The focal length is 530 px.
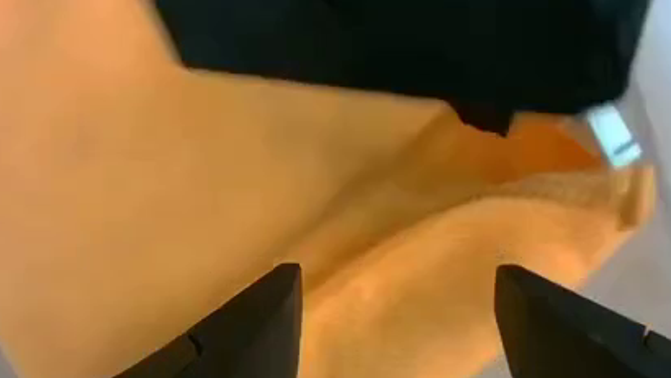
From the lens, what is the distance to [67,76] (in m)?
0.195

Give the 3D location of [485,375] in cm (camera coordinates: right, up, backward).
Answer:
(5.2, -6.5, -17.9)

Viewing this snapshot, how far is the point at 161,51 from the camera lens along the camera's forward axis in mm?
198

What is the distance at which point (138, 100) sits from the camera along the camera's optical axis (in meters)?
0.194

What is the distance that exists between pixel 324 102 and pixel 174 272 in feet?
0.261

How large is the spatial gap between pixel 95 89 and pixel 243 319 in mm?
147

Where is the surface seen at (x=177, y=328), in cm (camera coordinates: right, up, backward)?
(-5.1, -4.5, -17.5)

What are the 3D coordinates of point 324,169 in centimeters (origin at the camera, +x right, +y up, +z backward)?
(-0.4, 0.7, -19.2)

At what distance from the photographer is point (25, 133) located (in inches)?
7.43

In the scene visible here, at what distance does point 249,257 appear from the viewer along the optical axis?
0.183 m

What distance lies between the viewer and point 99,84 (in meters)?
0.195

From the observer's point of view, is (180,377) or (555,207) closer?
(180,377)

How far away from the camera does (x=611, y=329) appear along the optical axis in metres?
0.074

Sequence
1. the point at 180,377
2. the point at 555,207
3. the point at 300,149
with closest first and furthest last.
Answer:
the point at 180,377, the point at 555,207, the point at 300,149

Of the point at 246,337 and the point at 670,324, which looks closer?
the point at 246,337

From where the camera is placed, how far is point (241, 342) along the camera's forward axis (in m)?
0.071

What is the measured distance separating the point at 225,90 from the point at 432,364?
0.394 ft

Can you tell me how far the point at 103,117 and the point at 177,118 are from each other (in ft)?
0.084

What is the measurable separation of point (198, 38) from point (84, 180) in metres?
0.135

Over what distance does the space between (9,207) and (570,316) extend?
0.179 metres

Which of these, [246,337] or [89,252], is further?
[89,252]

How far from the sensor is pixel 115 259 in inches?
7.12

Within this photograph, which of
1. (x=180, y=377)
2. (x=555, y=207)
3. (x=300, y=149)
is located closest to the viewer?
(x=180, y=377)
